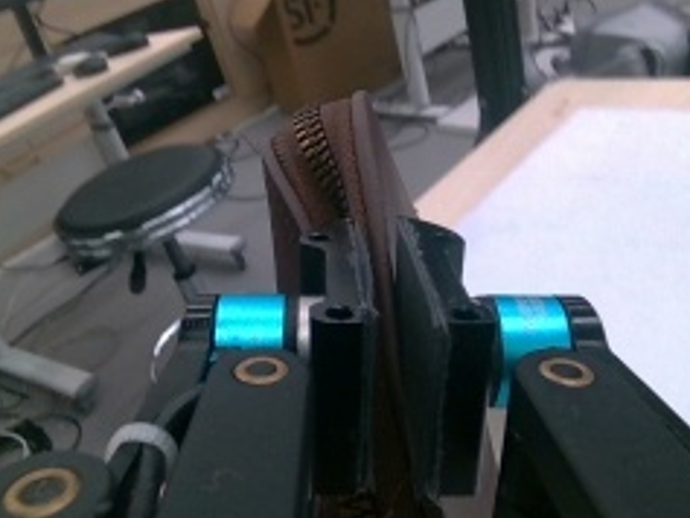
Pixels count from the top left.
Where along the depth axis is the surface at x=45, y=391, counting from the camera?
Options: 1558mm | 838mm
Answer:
1558mm
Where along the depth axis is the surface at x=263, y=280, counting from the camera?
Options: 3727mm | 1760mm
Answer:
1760mm
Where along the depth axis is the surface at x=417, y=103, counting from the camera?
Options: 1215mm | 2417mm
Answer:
2417mm
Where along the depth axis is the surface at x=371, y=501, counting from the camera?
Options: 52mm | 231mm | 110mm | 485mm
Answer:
110mm
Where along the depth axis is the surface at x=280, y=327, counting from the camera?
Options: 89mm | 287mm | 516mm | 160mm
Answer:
89mm
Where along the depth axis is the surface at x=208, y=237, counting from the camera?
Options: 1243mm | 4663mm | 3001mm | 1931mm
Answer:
1931mm
